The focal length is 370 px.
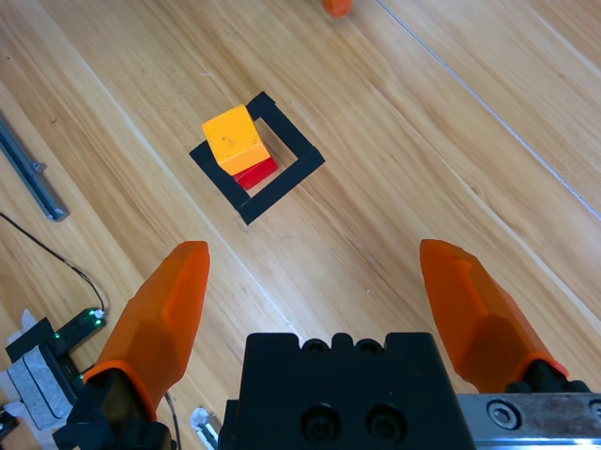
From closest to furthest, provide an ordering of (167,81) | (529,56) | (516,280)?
(516,280) < (529,56) < (167,81)

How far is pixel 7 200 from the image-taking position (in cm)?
40.7

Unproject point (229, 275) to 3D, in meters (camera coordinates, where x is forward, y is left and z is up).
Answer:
(0.370, 0.071, -0.042)

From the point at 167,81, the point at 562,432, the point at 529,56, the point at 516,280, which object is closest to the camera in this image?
the point at 562,432

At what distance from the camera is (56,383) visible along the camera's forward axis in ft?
1.171

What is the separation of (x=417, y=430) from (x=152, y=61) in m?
0.452

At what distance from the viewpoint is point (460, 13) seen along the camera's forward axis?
1.224ft

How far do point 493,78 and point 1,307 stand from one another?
56.6 centimetres

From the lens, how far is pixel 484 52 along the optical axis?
366 millimetres

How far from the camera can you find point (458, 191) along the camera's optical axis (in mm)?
353

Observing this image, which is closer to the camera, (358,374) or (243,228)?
(358,374)

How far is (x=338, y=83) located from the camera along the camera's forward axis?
38.0 cm

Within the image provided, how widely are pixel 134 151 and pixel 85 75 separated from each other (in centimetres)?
11.3

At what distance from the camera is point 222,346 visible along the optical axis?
36.2 cm

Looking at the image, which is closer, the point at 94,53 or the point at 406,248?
the point at 406,248

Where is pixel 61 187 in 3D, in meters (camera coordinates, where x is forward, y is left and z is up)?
(0.402, 0.263, 0.050)

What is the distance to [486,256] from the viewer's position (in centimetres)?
34.4

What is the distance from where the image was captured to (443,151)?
1.179 feet

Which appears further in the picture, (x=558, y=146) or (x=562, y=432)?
(x=558, y=146)

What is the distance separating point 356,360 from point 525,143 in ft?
1.185

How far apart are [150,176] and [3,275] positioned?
196 millimetres

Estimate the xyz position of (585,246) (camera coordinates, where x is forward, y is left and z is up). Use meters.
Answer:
(0.335, -0.263, -0.012)

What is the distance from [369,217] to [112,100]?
1.021 feet
